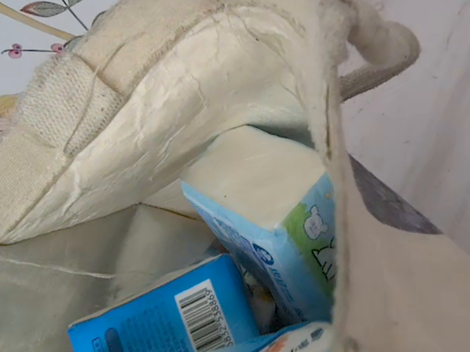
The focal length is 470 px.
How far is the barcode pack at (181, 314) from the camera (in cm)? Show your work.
Real size: about 9.7 cm
Endpoints: (73, 351), (245, 293)
Size in pixels = sqrt((245 - 73)^2 + (351 - 293)^2) = 182 px
Depth = focal length * real size / size in pixels = 470 * 9.7 / 182 = 25.0 cm
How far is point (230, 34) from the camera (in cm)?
19.6
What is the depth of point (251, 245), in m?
0.238
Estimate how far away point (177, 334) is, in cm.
24.3
